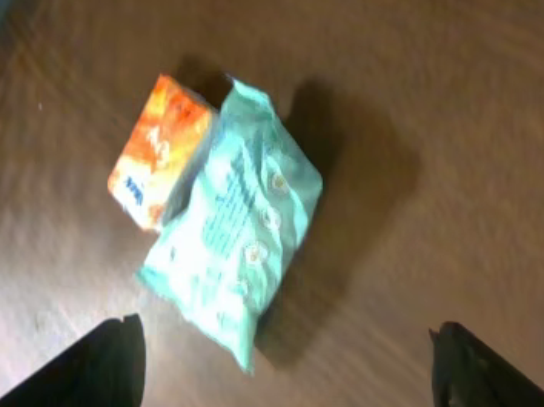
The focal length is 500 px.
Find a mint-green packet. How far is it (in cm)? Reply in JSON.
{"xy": [223, 251], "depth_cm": 22.3}
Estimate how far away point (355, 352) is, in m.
0.226
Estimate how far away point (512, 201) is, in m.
0.204
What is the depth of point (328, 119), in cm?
25.6
